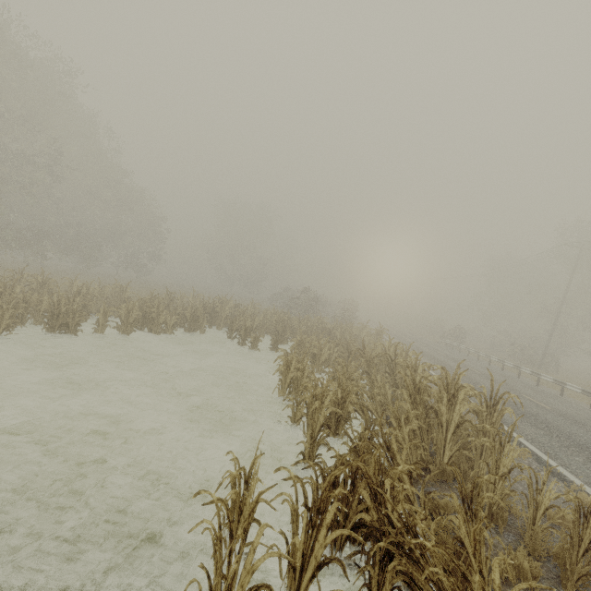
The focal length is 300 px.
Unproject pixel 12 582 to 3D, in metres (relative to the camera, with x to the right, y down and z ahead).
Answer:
(-3.07, 3.11, 3.21)

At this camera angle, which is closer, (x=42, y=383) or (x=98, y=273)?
(x=42, y=383)

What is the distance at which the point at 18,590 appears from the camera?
3.14 m

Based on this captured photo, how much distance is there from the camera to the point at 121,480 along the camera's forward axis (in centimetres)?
497

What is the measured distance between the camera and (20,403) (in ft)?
21.9

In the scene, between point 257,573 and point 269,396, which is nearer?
point 257,573

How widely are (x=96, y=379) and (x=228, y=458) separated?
526cm

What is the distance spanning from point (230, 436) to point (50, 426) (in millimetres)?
3680

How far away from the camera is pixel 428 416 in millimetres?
6297

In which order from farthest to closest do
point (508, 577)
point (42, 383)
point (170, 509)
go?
point (42, 383) > point (170, 509) > point (508, 577)

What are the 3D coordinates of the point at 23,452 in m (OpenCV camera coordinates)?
(-4.75, 2.75, 5.16)

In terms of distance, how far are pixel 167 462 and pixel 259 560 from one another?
12.5 ft

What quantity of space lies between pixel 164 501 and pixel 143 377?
225 inches

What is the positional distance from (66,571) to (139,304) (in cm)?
1213

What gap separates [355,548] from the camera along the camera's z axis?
12.9 feet

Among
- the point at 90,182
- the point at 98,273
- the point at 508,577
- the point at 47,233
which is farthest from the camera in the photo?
the point at 98,273

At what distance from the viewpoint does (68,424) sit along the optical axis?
20.5ft

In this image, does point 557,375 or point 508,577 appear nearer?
point 508,577

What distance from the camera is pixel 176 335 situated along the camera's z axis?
15078mm

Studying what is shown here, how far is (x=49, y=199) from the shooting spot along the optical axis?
24.3m
